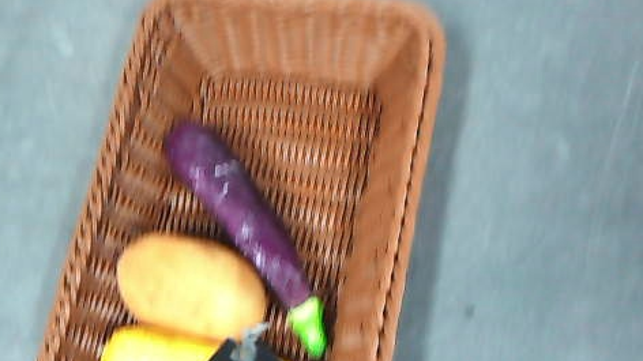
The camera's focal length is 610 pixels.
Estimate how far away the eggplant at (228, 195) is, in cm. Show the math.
True span ≈ 15.4 cm
Edge pixels: (176, 126), (324, 324)
Span in pixels = √((324 - 176)² + (324 - 126)²) = 247 px
Depth = focal length × true span / span in pixels = 610 × 15.4 / 247 = 38.0 cm
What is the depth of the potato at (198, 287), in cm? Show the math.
True span ≈ 8.8 cm
Edge pixels: (117, 269), (266, 302)
Span in pixels = √((266 - 117)² + (302 - 269)²) = 153 px
Depth = focal length × true span / span in pixels = 610 × 8.8 / 153 = 35.1 cm
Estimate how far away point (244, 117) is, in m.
0.435
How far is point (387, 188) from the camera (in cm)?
36.4
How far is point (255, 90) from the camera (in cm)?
44.0
